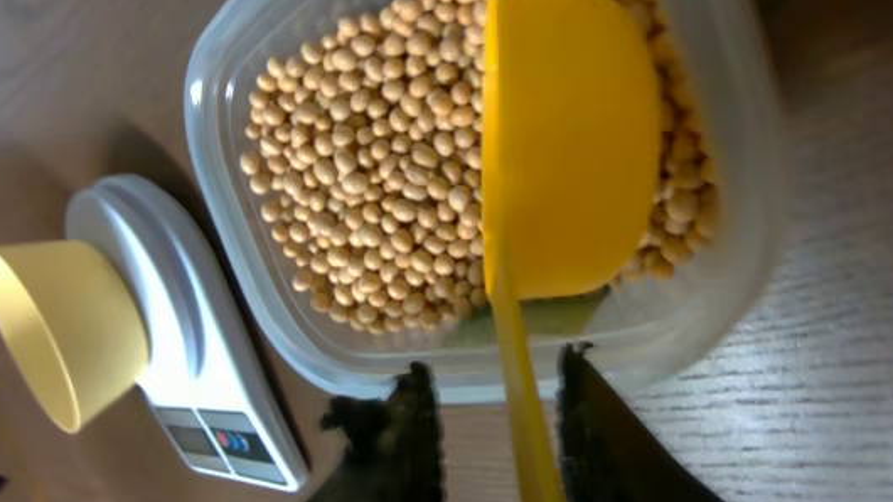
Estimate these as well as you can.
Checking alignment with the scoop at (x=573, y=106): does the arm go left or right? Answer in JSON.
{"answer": "right"}

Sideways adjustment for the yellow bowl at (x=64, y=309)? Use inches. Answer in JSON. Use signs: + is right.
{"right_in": -8.9}

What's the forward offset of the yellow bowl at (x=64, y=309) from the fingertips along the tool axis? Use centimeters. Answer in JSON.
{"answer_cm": 17.2}

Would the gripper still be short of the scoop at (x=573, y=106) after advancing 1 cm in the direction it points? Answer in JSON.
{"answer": true}

